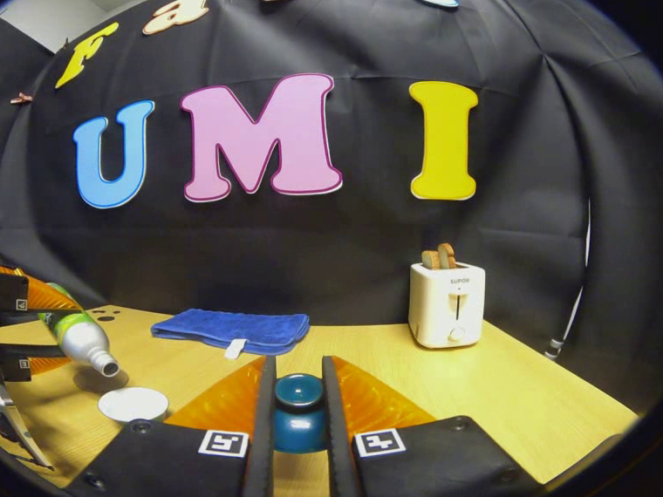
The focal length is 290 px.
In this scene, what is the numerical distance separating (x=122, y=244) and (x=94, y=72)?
0.793 meters

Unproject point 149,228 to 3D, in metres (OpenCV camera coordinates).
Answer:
(-0.509, -0.062, 0.670)

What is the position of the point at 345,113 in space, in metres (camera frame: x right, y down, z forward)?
(0.041, -0.350, 0.580)

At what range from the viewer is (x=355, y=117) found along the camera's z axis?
1.902 feet

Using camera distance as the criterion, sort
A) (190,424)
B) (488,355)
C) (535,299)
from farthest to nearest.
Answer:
(535,299) > (488,355) > (190,424)

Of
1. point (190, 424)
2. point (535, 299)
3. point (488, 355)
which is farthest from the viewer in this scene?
point (535, 299)

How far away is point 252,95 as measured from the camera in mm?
585

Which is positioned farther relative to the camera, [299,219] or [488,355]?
[299,219]

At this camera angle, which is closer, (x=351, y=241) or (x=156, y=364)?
(x=156, y=364)

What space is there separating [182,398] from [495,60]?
1074 millimetres

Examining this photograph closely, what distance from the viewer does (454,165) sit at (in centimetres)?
56.8

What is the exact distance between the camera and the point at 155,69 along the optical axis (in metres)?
0.568

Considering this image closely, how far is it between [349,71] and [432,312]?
0.635 metres

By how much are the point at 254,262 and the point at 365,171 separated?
0.366 meters

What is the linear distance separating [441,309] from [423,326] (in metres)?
0.062

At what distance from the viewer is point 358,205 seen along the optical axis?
631 mm

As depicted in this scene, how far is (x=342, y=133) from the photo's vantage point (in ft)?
1.937

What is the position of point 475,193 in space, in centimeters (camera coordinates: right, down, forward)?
(33.8, -14.0, 58.0)

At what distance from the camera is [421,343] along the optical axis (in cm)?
50.8

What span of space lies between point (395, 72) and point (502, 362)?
2.381 ft

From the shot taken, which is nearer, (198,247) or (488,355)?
(488,355)

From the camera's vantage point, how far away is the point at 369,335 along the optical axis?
2.078ft

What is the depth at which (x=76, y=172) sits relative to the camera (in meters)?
0.617
